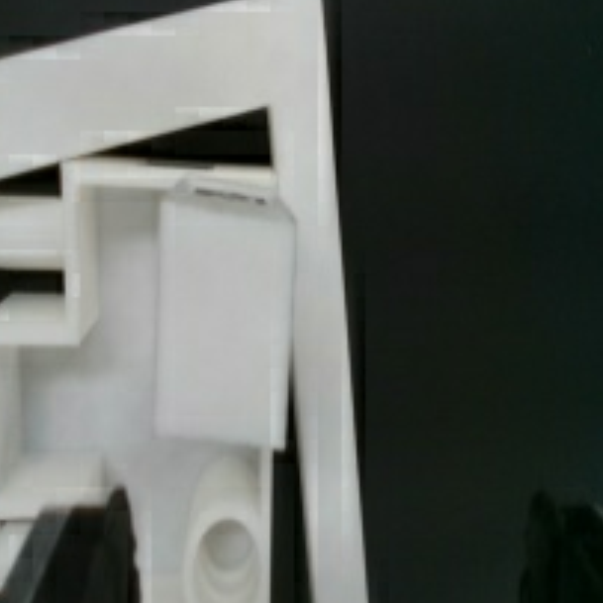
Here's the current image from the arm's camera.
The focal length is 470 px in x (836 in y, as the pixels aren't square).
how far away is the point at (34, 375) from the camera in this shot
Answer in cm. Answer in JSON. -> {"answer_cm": 18.8}
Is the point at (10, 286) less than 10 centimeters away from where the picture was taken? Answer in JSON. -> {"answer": false}
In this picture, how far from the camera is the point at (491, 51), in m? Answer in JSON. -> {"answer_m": 0.199}
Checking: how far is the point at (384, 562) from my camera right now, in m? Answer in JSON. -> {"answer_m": 0.218}
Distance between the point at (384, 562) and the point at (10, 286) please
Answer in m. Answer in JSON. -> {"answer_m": 0.171}
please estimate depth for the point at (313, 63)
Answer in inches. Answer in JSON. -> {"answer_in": 6.5}
